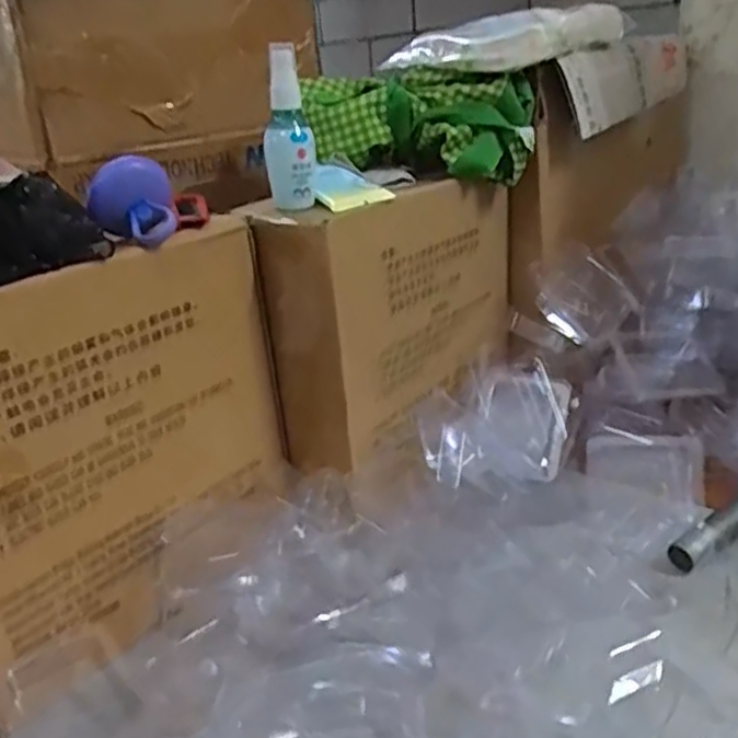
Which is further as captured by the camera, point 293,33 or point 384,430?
point 293,33

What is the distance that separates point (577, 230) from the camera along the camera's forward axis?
812mm

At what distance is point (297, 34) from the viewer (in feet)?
2.82

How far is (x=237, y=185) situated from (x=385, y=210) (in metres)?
0.24

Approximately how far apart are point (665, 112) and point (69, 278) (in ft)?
2.33

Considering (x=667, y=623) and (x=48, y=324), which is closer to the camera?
(x=48, y=324)

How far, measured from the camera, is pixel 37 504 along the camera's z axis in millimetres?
493

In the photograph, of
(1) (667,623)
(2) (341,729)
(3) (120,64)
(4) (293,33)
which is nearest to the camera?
(2) (341,729)

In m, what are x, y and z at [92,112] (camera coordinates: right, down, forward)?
(-0.266, -0.247, 0.746)

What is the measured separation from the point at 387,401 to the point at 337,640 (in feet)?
0.68

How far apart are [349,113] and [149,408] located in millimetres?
331

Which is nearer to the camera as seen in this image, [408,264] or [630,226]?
[408,264]

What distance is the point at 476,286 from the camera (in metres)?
0.76

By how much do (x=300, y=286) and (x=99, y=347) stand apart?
0.16 meters

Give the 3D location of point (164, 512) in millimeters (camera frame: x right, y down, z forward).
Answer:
(-152, 107, 577)

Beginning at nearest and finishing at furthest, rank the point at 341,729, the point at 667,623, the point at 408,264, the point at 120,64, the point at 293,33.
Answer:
1. the point at 341,729
2. the point at 667,623
3. the point at 408,264
4. the point at 120,64
5. the point at 293,33

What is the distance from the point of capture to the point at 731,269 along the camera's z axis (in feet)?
2.52

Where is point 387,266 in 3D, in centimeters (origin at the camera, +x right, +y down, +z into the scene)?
(1.5, -8.4, 63.4)

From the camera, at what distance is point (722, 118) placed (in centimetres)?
96.8

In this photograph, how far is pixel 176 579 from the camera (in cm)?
58.3

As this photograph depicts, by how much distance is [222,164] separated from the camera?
0.82 meters

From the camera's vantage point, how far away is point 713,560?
592mm

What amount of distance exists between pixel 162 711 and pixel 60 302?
0.28 metres
